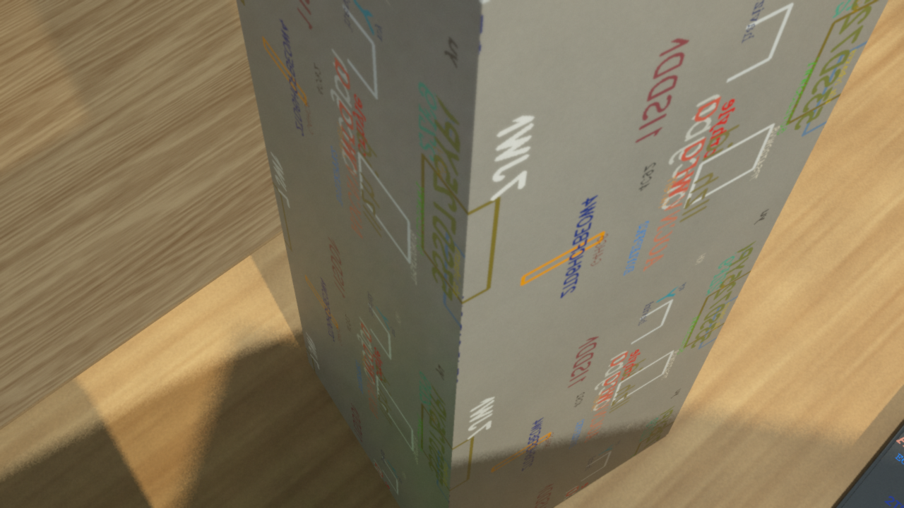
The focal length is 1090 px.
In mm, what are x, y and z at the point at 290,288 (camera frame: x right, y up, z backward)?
(-50, -11, -337)

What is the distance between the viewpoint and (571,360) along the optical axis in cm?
21.2

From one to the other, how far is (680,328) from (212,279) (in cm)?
16.0

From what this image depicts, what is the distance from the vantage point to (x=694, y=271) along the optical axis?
0.213 metres

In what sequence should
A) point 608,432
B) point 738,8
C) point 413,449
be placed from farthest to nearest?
point 608,432, point 413,449, point 738,8

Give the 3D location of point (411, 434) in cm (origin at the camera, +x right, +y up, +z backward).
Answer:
(-0.9, -4.0, -24.1)

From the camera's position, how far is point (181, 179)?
3.591 ft

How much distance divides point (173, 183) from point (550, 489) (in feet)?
2.865

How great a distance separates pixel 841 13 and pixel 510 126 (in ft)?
0.200

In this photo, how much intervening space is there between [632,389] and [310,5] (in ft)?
0.436

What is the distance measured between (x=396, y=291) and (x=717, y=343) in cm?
16.6

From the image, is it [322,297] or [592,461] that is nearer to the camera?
[322,297]

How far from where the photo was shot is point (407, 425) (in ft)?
0.785

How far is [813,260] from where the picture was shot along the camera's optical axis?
347 millimetres

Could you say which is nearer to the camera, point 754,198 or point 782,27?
point 782,27

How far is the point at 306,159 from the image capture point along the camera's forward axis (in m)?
0.206

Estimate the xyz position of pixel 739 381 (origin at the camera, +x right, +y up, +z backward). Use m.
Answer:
(0.085, -0.038, -0.324)

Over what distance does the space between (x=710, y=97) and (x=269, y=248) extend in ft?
0.694

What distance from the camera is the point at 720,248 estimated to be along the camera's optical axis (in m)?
0.211

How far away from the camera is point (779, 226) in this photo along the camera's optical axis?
353mm

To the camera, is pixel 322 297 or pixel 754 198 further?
pixel 322 297

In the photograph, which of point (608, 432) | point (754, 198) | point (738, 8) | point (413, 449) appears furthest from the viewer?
point (608, 432)

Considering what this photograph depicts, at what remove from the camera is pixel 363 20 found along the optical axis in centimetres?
14.2
